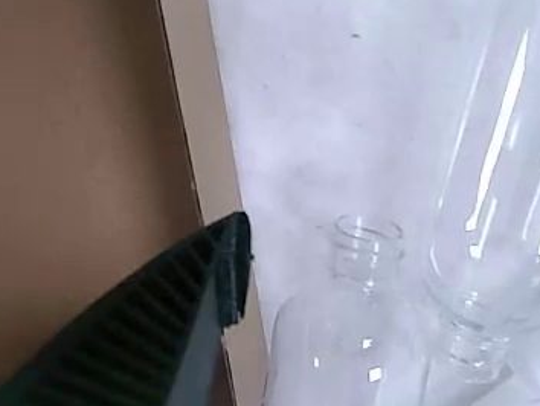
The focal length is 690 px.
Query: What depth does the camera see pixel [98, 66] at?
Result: Somewhere near 18.7 cm.
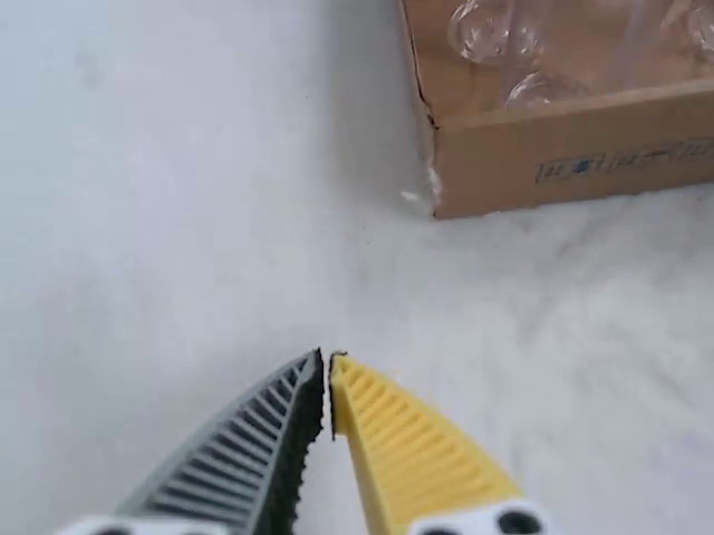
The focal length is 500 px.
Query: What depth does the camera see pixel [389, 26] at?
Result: Somewhere near 22.8 cm.
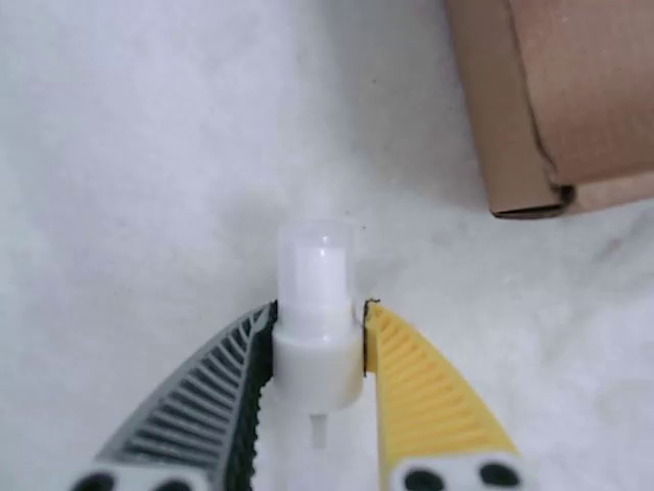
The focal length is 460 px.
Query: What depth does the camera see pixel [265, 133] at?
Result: Somewhere near 14.4 cm.
